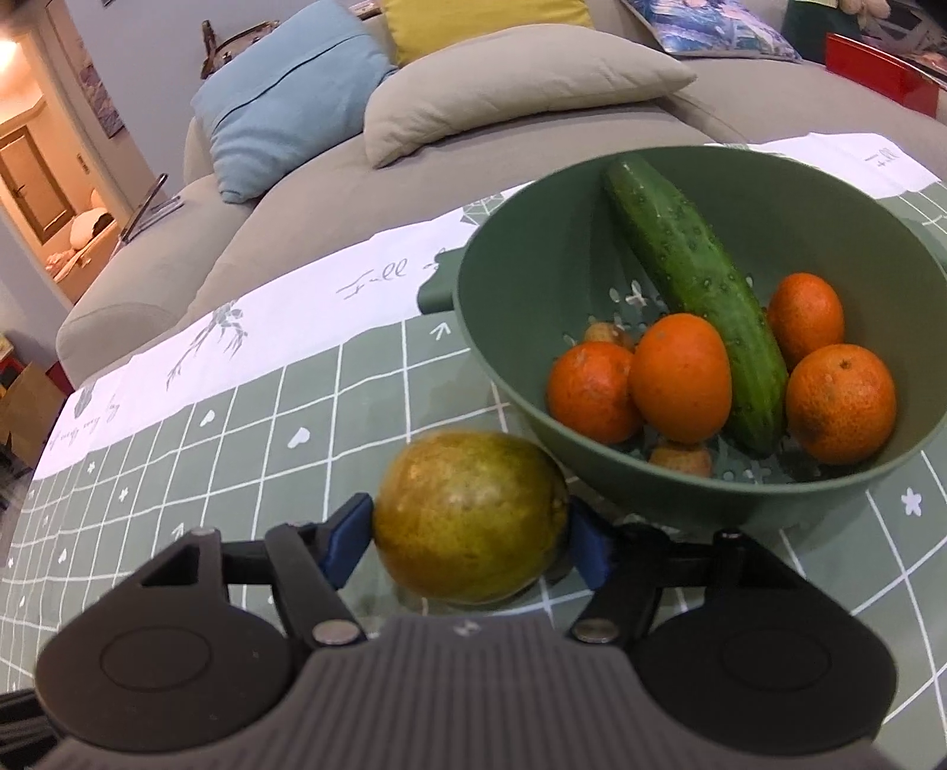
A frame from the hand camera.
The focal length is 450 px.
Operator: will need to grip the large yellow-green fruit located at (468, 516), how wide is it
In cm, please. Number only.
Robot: 5.4
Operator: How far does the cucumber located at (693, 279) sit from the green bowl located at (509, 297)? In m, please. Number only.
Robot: 0.079
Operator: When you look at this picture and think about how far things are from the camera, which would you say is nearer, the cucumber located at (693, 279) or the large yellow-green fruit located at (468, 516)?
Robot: large yellow-green fruit
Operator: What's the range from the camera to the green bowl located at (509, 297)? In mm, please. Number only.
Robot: 187
